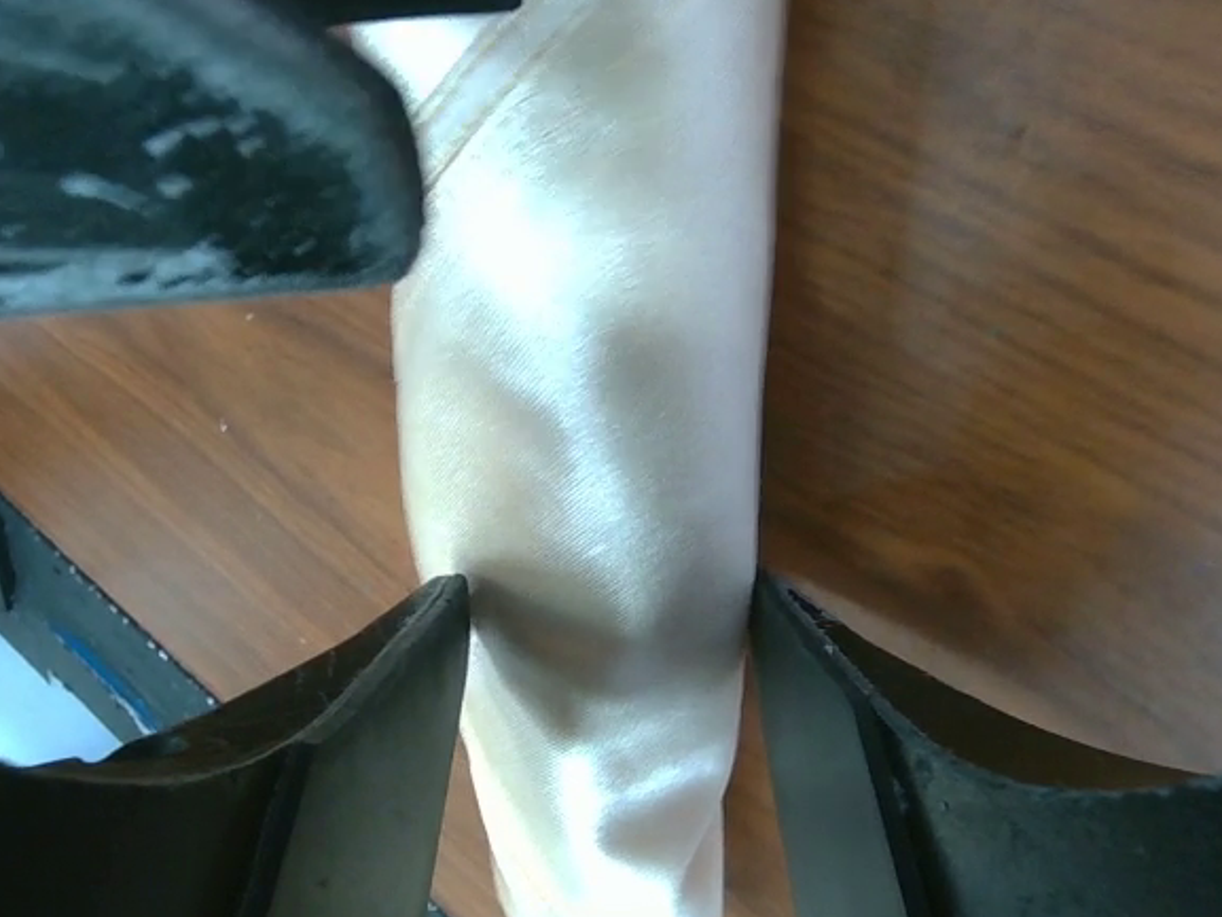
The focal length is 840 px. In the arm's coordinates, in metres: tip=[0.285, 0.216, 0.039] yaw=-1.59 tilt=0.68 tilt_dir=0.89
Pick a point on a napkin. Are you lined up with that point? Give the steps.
Napkin: pixel (598, 394)
Going straight down, the gripper lands at: (606, 592)
Error right in the picture ≈ 0.005 m
Error up in the picture ≈ 0.041 m
Picture right, in the arm's axes = (cos(yaw), sin(yaw)) = (cos(-1.59), sin(-1.59)) = (-0.019, -1.000)
Picture up, in the arm's axes = (-sin(yaw), cos(yaw)) = (1.000, -0.019)
Move = error right * picture right + error up * picture up = 0.005 * (-0.019, -1.000) + 0.041 * (1.000, -0.019) = (0.041, -0.006) m
Target = tip + move = (0.285, 0.216) + (0.041, -0.006) = (0.326, 0.210) m
Distance to move = sqrt(0.041^2 + (-0.006)^2) = 0.041 m
Lined up (within 0.02 m)? 0.041 >= 0.02, so no
